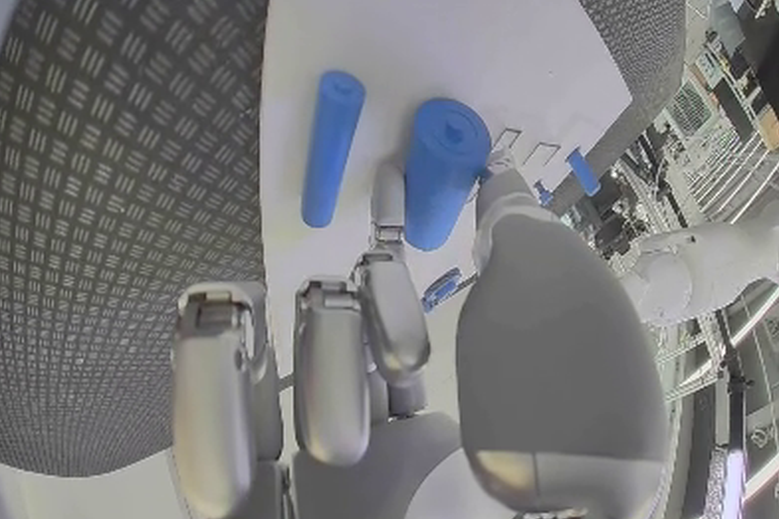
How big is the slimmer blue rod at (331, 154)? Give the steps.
Physical span ≈ 4.8 cm
Opposite edges: (320, 226), (344, 71)
Apparent span = √((344 - 320)² + (226 - 71)²) = 157 px
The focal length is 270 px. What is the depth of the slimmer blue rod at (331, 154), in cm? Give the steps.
Depth = focal length × physical span / apparent span = 270 × 4.8 / 157 = 8.3 cm
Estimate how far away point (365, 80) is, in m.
0.085
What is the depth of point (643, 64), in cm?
20.3
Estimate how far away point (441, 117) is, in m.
0.104
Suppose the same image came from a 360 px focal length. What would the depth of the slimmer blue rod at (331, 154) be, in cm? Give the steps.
Depth = focal length × physical span / apparent span = 360 × 4.8 / 157 = 11.0 cm
